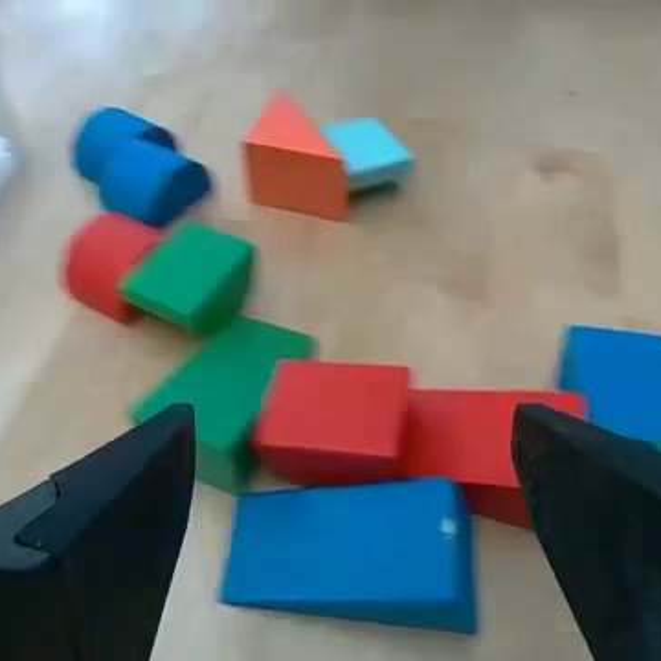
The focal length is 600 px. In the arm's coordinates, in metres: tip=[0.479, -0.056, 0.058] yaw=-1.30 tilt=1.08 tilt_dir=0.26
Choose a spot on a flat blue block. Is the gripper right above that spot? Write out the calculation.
Flat blue block: at (355, 553)
Going straight down, the gripper lands at: (336, 537)
Offset right in the image ≈ 0.004 m
Offset up in the image ≈ -0.003 m
Image right, in the arm's axes = (cos(yaw), sin(yaw)) = (cos(-1.30), sin(-1.30)) = (0.267, -0.964)
Image up, in the arm's axes = (-sin(yaw), cos(yaw)) = (0.964, 0.267)
Move = offset right * image right + offset up * image up = 0.004 * (0.267, -0.964) + (-0.003) * (0.964, 0.267) = (-0.002, -0.005) m
New position = tip + move = (0.479, -0.056) + (-0.002, -0.005) = (0.477, -0.061) m
Length of the move = sqrt((-0.002)^2 + (-0.005)^2) = 0.005 m
Lined up (within 0.02 m)? 0.005 < 0.02, so yes
